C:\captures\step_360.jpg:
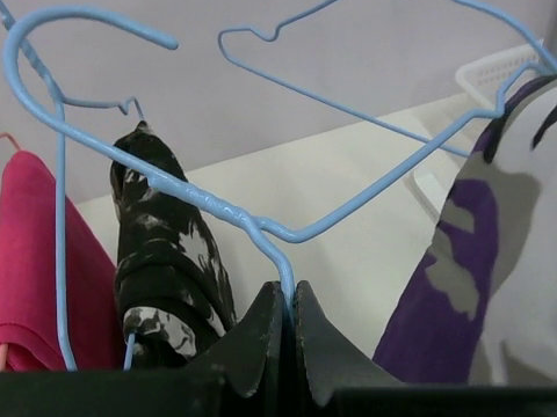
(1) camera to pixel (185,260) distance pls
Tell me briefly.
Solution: The depth is 331 mm.
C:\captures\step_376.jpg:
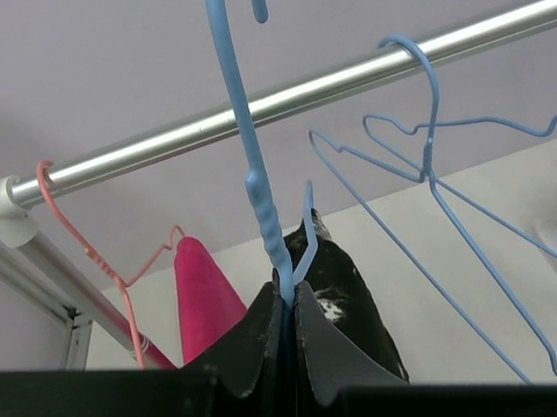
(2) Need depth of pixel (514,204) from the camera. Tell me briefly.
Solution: 717 mm from the camera.
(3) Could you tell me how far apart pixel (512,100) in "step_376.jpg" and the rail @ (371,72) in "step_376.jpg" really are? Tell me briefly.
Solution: They're about 571 mm apart.
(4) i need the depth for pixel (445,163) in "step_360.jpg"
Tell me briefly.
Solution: Roughly 703 mm from the viewpoint.
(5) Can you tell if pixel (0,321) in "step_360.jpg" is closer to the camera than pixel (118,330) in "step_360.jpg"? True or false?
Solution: True.
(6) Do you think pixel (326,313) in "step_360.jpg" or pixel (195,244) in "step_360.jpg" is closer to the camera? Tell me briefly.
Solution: Pretty sure it's pixel (195,244) in "step_360.jpg".
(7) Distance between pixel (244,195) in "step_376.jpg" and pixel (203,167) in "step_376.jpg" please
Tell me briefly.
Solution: Just about 89 mm.
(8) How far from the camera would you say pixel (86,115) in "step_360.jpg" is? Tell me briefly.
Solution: About 661 mm.
